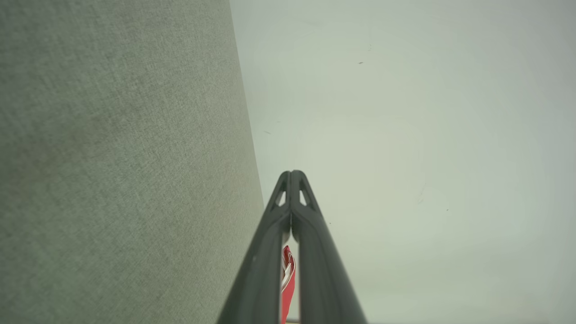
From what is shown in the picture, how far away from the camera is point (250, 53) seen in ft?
1.57

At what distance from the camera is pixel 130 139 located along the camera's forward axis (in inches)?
6.17

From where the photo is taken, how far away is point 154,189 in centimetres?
18.1

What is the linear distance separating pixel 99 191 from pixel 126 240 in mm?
44

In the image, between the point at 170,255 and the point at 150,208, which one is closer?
the point at 150,208

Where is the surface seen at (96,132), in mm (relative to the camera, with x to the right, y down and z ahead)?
(-121, -24, 131)

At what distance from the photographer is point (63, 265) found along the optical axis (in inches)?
4.45

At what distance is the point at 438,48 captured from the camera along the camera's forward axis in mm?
428

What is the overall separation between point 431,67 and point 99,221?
580 millimetres

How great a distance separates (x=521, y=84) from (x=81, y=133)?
2.355ft

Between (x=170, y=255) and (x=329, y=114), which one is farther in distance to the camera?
(x=329, y=114)

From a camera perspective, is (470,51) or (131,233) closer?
(131,233)

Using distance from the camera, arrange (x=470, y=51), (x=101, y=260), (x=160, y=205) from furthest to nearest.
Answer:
(x=470, y=51), (x=160, y=205), (x=101, y=260)

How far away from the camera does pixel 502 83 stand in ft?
1.44

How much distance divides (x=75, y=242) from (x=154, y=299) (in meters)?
0.09

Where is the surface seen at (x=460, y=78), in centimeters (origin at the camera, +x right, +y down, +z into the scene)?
(36.5, -19.8, 44.7)

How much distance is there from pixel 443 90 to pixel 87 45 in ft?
1.90

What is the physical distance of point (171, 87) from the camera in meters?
0.20

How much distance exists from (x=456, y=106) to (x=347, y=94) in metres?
0.24

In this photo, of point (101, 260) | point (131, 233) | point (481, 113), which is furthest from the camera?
point (481, 113)

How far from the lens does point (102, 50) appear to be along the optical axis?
0.434ft

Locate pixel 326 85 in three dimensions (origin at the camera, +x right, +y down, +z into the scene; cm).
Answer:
(8.6, -19.3, 48.4)

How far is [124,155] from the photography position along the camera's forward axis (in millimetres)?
151
